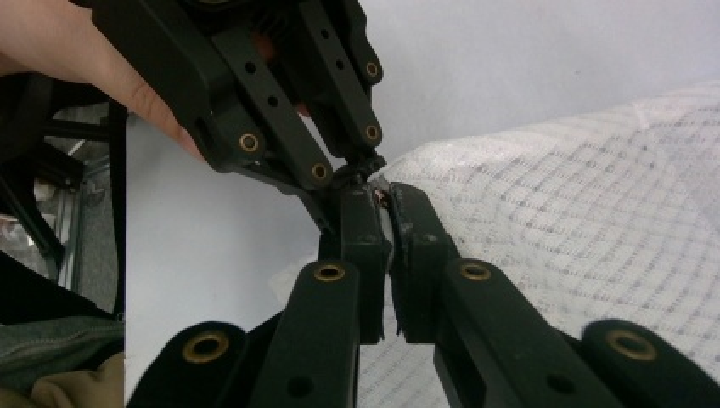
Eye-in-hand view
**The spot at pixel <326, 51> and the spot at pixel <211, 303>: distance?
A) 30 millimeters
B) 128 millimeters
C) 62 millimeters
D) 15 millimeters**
B

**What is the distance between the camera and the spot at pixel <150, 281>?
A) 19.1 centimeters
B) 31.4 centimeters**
A

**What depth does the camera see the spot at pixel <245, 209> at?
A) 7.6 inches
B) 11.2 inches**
A

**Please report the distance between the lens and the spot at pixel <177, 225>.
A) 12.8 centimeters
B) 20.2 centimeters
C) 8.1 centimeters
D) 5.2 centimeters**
B

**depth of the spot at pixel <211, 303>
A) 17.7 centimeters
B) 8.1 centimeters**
A

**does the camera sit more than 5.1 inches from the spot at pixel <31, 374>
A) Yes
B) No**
A

